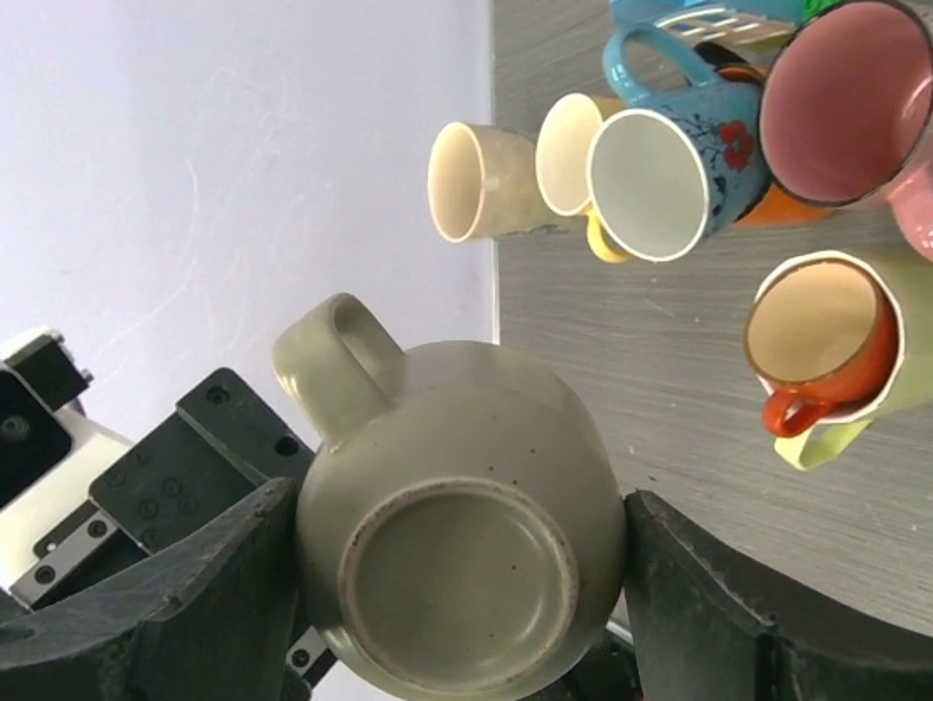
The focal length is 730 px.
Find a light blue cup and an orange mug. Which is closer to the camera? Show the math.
Light blue cup: at (677, 174), depth ≈ 38.3 cm
Orange mug: at (821, 326), depth ≈ 33.5 cm
Compare the depths: 33.5 < 38.3
Answer: orange mug
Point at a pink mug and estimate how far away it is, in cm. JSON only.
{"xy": [871, 152], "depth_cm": 32.6}
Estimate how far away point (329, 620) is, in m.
0.12
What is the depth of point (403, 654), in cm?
11.8
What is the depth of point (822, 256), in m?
0.34
